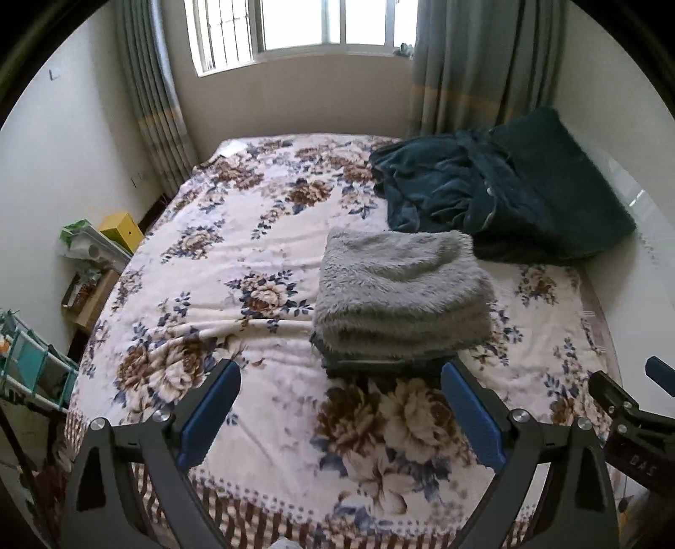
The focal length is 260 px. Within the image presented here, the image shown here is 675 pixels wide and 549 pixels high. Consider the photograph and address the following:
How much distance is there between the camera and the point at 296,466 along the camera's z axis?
467 mm

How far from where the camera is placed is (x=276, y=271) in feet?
2.596

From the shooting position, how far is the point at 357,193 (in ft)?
3.473

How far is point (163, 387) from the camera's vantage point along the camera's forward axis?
55.1 cm

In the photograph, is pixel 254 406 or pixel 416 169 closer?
pixel 254 406

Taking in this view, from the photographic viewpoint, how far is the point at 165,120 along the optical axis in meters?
1.323

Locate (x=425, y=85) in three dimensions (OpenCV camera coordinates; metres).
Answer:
(0.528, -1.273, 1.164)

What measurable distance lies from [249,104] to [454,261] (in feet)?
5.965

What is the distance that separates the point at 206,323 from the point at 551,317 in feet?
3.807

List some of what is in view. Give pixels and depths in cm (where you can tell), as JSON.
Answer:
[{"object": "bed", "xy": [252, 236], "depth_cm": 88.8}, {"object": "bright window", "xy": [295, 30]}, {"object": "grey fuzzy pants", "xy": [402, 291], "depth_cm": 43.1}, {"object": "rumpled dark teal blanket", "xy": [498, 198], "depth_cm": 75.7}]

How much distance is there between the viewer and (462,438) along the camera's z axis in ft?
1.659

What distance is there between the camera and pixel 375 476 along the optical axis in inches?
18.08

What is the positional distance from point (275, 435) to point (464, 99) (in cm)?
192.7

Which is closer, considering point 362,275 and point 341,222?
point 362,275

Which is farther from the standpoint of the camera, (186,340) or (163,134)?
(163,134)

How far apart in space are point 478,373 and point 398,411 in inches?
9.90

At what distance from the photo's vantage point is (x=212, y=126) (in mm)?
1547

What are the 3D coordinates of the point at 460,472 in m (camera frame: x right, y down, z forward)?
(0.290, 0.441, 0.453)
